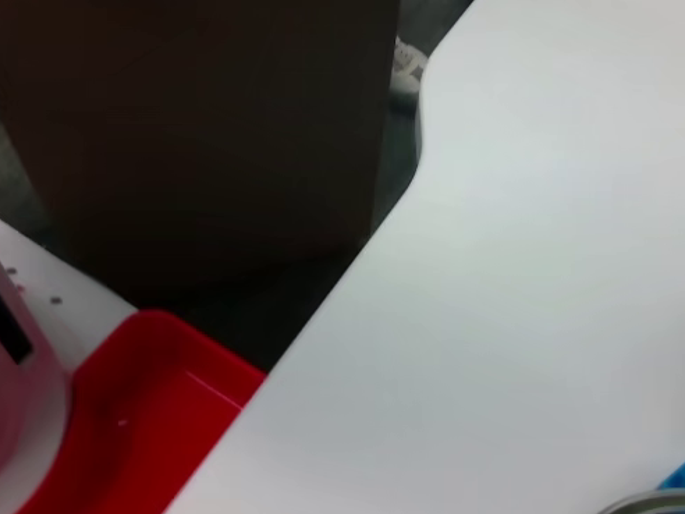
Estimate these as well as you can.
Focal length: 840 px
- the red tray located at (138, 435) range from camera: 0.69 m
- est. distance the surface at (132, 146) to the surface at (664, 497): 0.63 m
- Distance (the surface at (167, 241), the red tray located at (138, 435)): 0.25 m
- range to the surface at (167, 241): 0.88 m
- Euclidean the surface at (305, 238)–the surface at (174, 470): 0.36 m
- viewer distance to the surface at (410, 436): 0.24 m
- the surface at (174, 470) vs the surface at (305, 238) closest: the surface at (174, 470)
